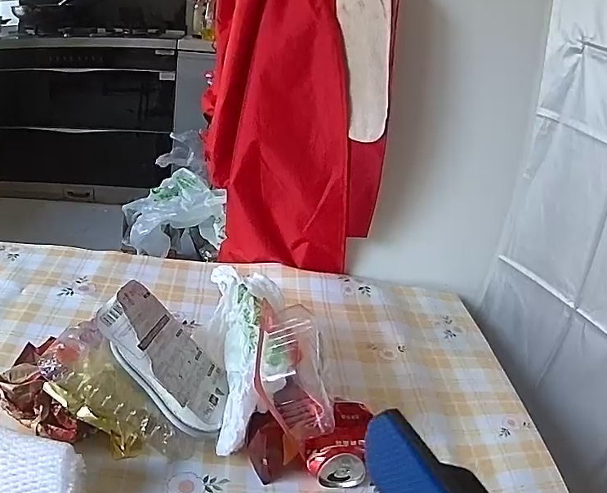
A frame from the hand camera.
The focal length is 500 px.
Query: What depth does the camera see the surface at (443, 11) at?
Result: 74.1 centimetres
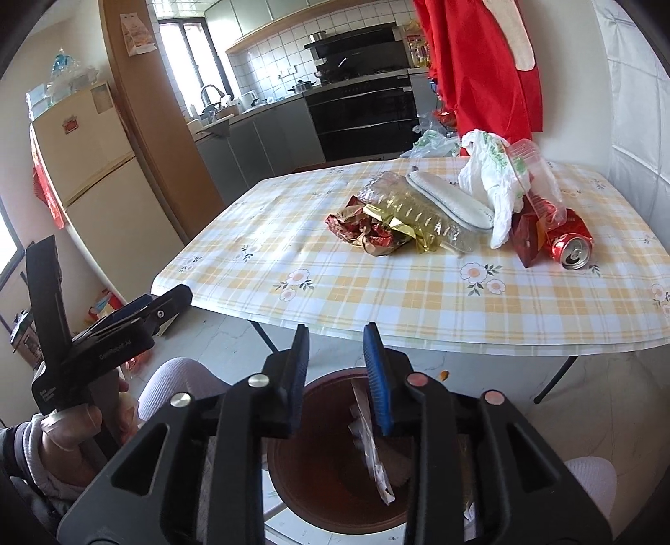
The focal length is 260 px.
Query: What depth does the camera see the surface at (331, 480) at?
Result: 33.7 centimetres
